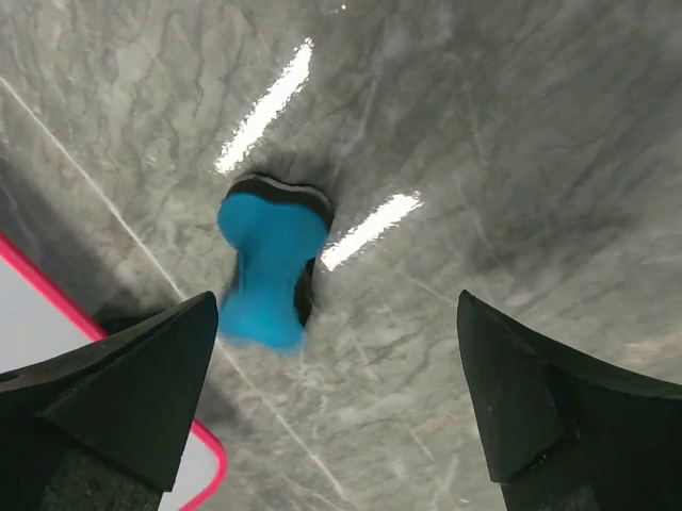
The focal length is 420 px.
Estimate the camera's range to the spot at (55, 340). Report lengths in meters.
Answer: I'd say 0.192 meters.
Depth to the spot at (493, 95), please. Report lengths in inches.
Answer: The camera is 4.7 inches from the spot at (493, 95).
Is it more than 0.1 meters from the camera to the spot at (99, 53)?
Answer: yes
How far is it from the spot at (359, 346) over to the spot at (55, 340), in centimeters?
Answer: approx 14.1 centimeters
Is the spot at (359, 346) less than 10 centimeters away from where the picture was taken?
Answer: no
